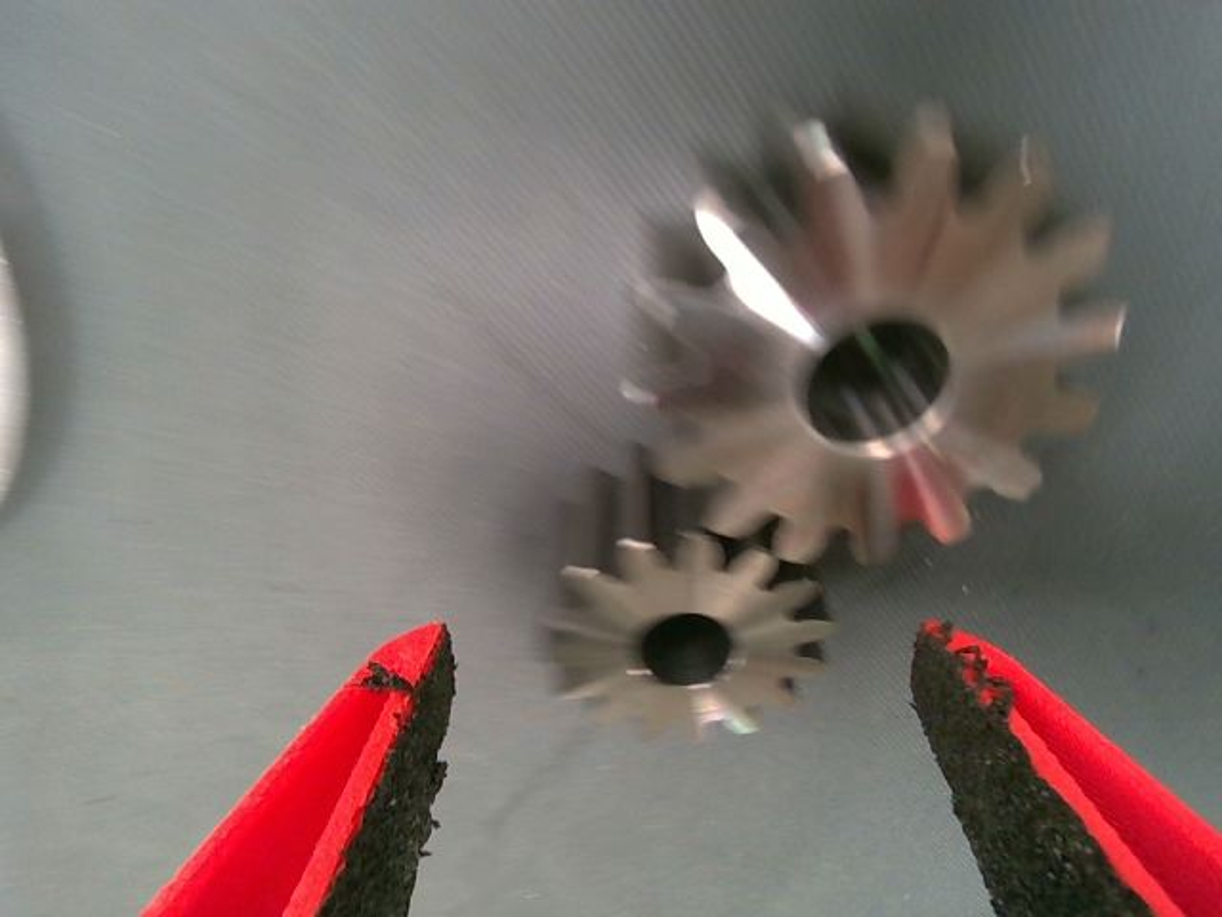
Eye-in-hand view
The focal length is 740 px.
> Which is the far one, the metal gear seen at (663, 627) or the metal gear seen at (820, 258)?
The metal gear seen at (663, 627).
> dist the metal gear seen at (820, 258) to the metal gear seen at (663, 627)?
Roughly 53 mm.
